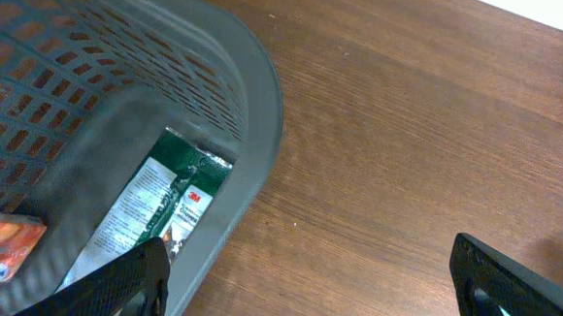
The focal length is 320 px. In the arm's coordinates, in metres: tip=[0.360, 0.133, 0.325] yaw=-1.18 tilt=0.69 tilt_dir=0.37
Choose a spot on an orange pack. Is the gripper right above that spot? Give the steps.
Orange pack: pixel (22, 229)
Spot straight below the gripper: (305, 224)
Error right in the picture ≈ -0.318 m
Error up in the picture ≈ -0.006 m
Picture right, in the arm's axes = (cos(yaw), sin(yaw)) = (cos(-1.18), sin(-1.18)) = (0.381, -0.925)
Picture up, in the arm's axes = (-sin(yaw), cos(yaw)) = (0.925, 0.381)
Move = error right × picture right + error up × picture up = -0.318 × (0.381, -0.925) + (-0.006) × (0.925, 0.381) = (-0.127, 0.292) m
New position = tip + move = (0.360, 0.133) + (-0.127, 0.292) = (0.233, 0.425) m
Length of the move = √((-0.127)² + 0.292²) = 0.318 m
Lined up (within 0.02 m)? 0.318 ≥ 0.02, so no
